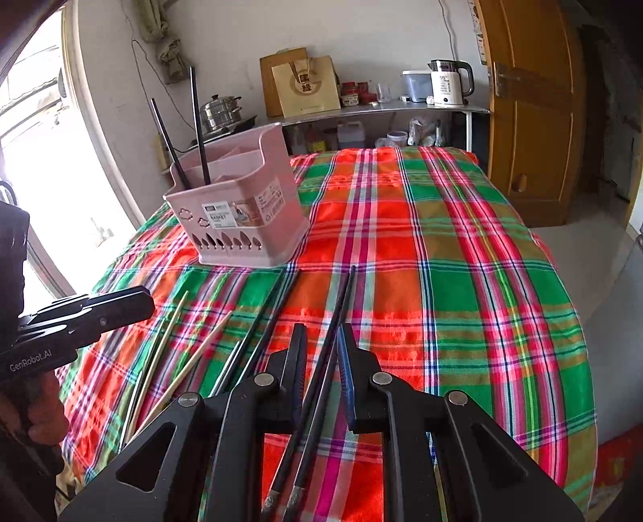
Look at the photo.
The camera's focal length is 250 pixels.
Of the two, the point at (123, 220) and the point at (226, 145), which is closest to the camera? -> the point at (226, 145)
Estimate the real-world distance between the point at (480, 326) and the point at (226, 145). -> 34.7 cm
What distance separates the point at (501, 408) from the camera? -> 11.4 cm
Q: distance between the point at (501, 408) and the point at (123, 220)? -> 171.6 cm
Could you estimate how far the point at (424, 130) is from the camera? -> 115.6 cm
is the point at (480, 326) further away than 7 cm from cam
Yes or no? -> yes
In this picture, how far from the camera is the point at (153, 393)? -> 17.8 cm
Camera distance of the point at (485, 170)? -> 101.8 cm
